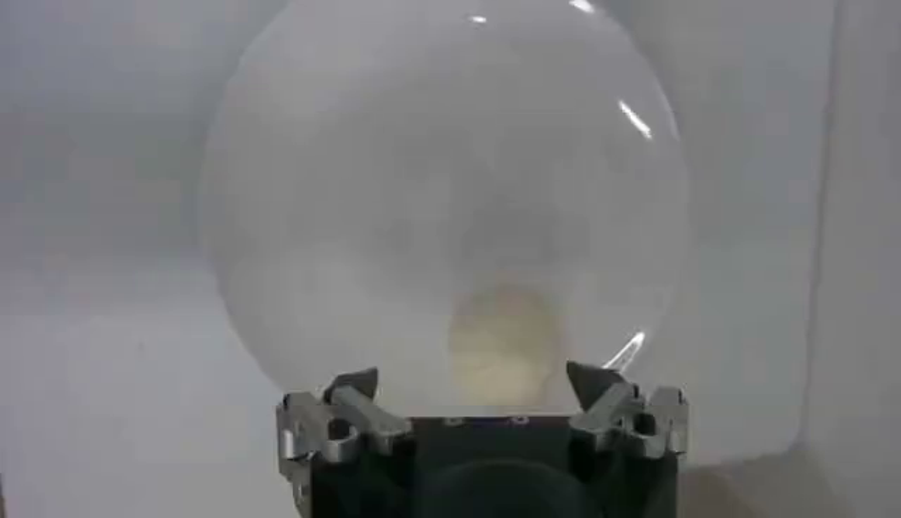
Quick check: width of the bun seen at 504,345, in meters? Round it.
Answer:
The breadth of the bun seen at 504,345 is about 0.08 m.
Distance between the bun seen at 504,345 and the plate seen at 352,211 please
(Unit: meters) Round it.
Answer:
As the crow flies, the bun seen at 504,345 to the plate seen at 352,211 is 0.14 m.
